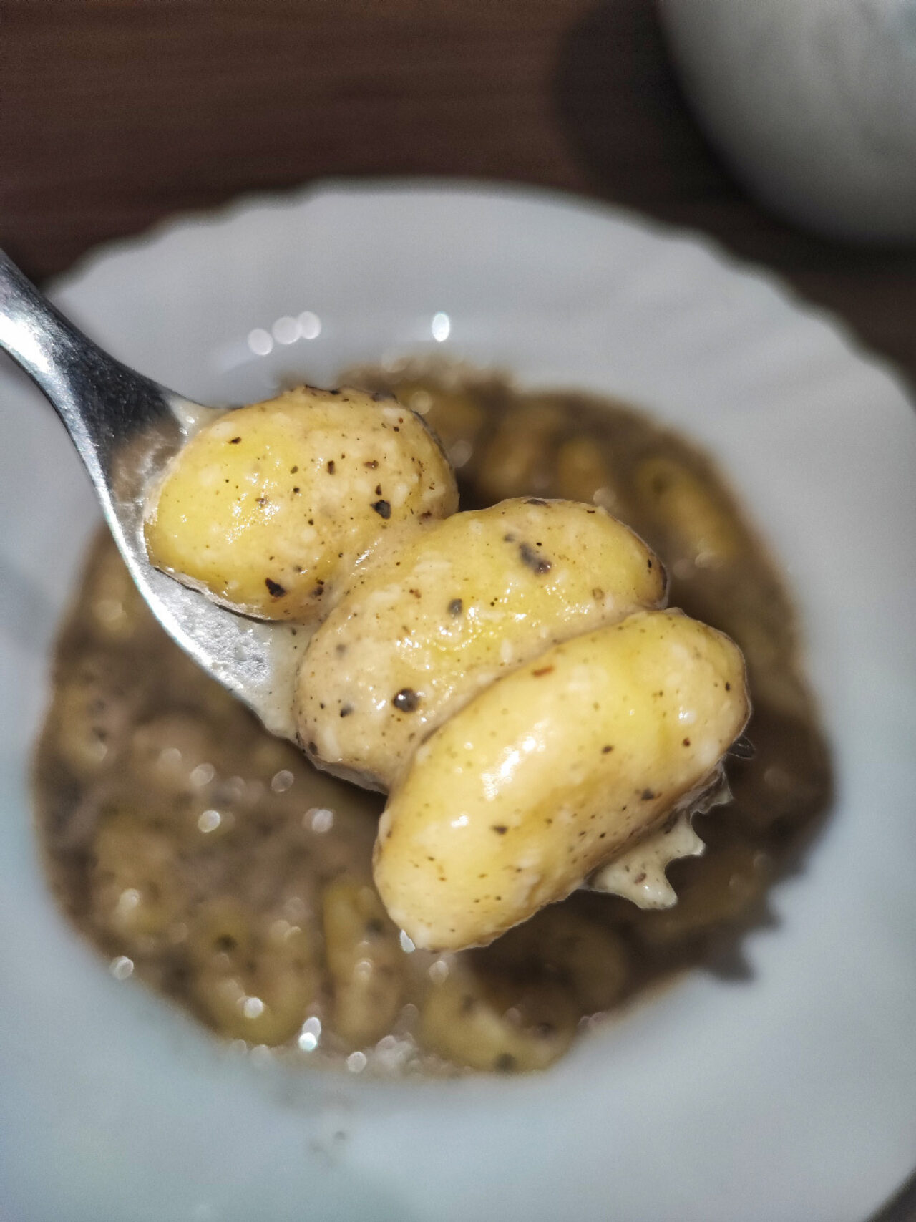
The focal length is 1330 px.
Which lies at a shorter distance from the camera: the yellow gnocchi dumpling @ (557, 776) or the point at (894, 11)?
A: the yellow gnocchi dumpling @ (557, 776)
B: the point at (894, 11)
A
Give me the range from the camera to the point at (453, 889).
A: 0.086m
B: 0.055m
A
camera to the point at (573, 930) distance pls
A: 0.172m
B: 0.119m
B
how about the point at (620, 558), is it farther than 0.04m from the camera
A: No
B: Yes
B
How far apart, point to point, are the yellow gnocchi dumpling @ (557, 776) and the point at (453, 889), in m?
0.010m.
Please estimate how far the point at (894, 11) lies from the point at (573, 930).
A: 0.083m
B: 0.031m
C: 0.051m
A
